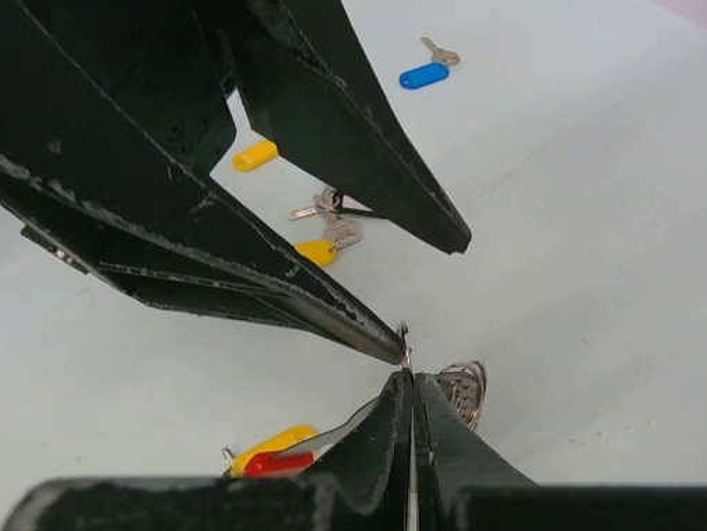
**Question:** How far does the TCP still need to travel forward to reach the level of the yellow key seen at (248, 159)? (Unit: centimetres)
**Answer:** 28.3 cm.

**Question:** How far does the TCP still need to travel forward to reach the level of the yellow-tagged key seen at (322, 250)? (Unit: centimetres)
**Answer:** 18.9 cm.

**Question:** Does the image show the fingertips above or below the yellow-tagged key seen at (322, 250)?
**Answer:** Below.

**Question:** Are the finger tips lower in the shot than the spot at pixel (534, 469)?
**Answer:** No.

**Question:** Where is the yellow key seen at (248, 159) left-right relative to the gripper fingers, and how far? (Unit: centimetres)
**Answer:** 13.0 cm to the left.

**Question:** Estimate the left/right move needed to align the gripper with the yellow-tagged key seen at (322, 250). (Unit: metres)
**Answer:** 0.063 m to the left.

